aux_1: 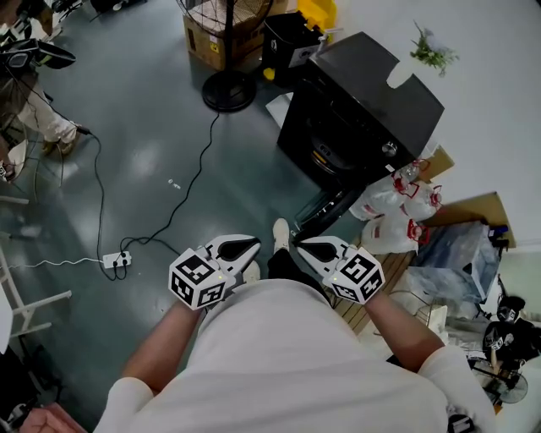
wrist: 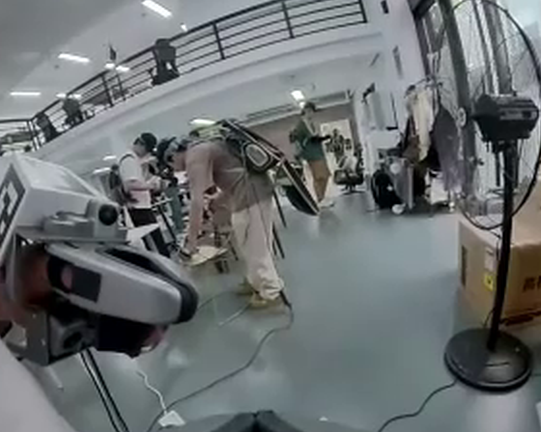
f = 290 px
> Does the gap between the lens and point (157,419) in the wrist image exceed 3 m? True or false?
false
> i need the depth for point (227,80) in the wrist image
4.90 m
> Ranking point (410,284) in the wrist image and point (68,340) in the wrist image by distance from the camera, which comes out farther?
point (410,284) in the wrist image
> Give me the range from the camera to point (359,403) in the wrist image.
1.04 m
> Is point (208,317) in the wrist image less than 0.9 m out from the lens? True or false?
false
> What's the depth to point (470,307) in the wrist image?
1.47 m
